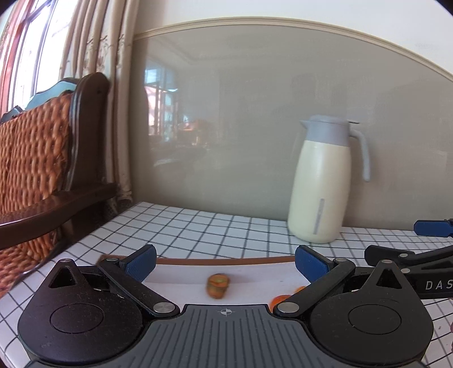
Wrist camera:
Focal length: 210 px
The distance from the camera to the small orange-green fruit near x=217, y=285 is 26.8cm.
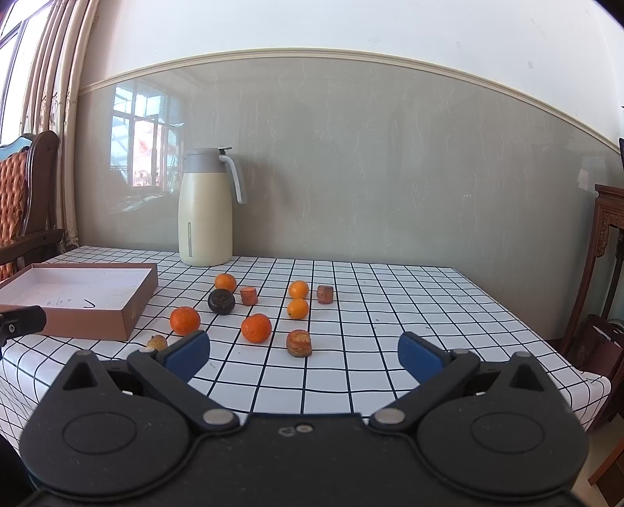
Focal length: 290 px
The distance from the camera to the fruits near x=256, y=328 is 35.3cm.
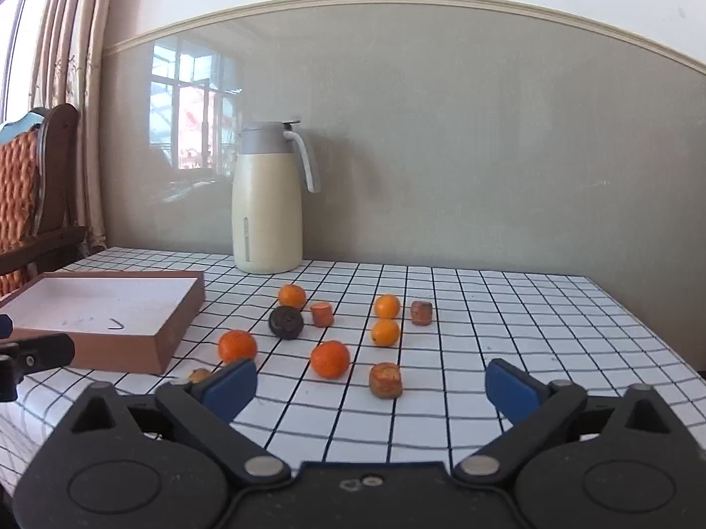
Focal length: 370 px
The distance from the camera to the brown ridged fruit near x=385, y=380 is 32.0cm.
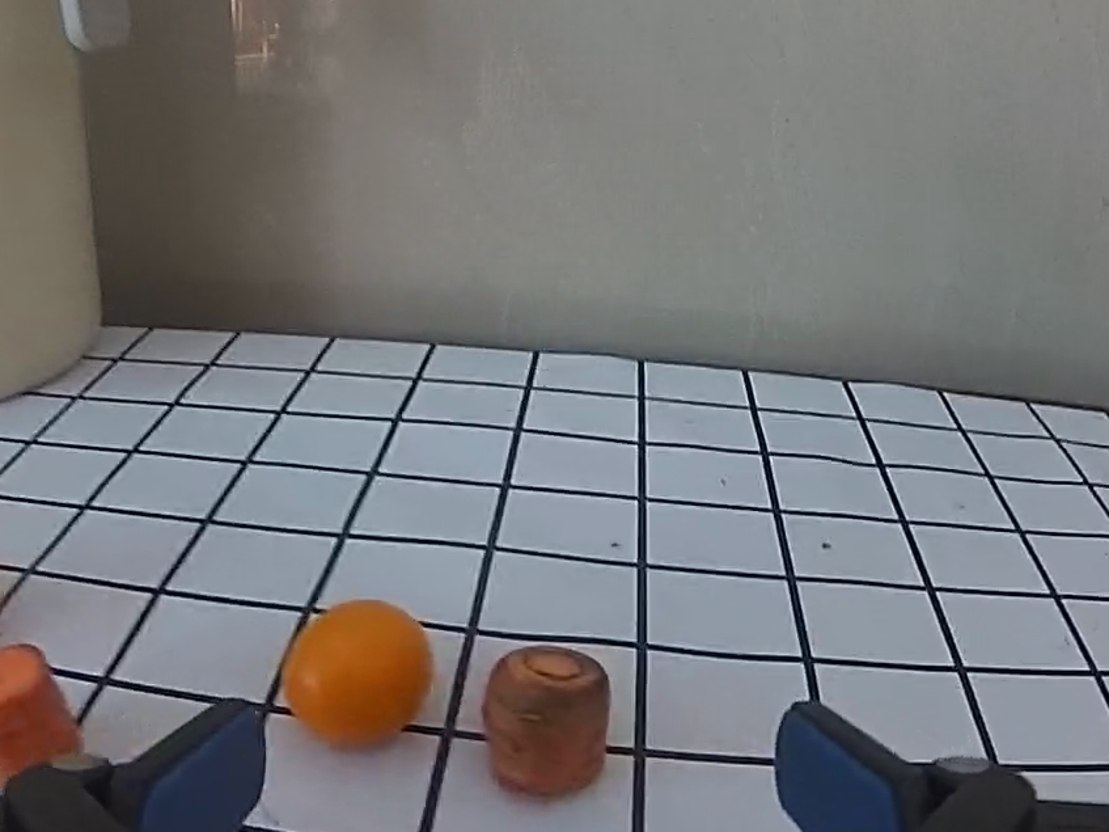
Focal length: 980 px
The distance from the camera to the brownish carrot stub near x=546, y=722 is 20.6cm.
